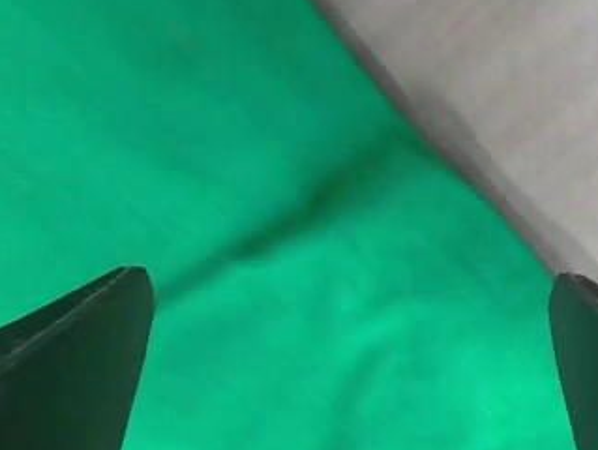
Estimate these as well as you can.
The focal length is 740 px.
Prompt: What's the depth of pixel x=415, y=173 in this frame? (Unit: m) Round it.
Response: approx. 0.18 m

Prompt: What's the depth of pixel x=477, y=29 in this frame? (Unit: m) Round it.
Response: approx. 0.16 m

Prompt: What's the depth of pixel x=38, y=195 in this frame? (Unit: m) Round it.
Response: approx. 0.21 m

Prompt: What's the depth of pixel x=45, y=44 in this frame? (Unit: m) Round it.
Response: approx. 0.19 m

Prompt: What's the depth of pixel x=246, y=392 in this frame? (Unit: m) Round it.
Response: approx. 0.24 m

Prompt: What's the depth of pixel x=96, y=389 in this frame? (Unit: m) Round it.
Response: approx. 0.12 m

